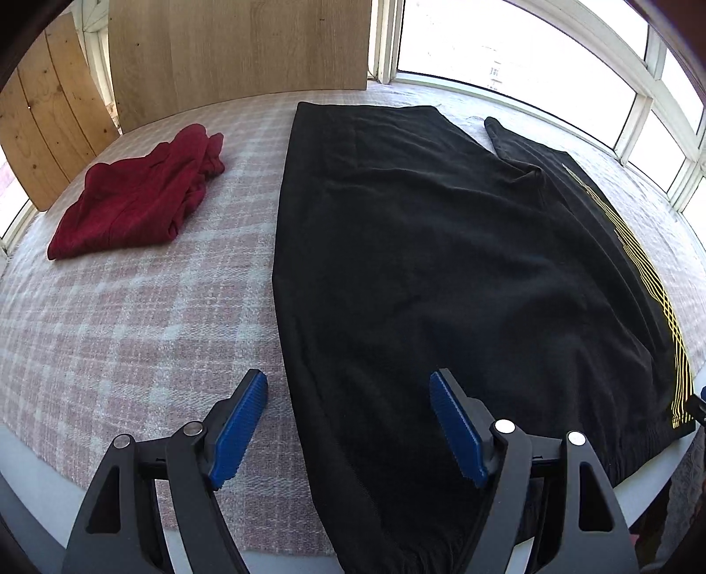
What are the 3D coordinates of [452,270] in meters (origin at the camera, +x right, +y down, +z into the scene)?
(0.063, -0.017, 0.156)

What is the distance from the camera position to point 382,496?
0.092 meters

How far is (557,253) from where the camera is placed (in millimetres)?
166

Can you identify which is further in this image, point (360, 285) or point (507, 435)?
point (360, 285)

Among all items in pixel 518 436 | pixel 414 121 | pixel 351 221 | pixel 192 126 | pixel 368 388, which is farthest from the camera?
pixel 414 121

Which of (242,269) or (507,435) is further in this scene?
(242,269)

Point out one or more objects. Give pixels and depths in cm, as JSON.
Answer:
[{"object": "crumpled red garment", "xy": [136, 198], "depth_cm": 17.6}, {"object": "black shorts", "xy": [441, 264], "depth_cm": 15.8}]

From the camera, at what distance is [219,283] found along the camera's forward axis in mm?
149

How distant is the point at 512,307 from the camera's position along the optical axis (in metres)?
0.142

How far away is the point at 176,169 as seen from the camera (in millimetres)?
172

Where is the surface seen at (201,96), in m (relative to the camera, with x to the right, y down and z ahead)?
(-0.284, -0.390, 0.356)

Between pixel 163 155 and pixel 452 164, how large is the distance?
291mm

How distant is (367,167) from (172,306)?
0.187 metres

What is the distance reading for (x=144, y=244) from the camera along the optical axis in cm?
16.3

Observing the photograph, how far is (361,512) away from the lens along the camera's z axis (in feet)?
0.282

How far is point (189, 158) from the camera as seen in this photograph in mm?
175

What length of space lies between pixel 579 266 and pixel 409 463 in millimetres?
198

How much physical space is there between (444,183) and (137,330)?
25.1 cm
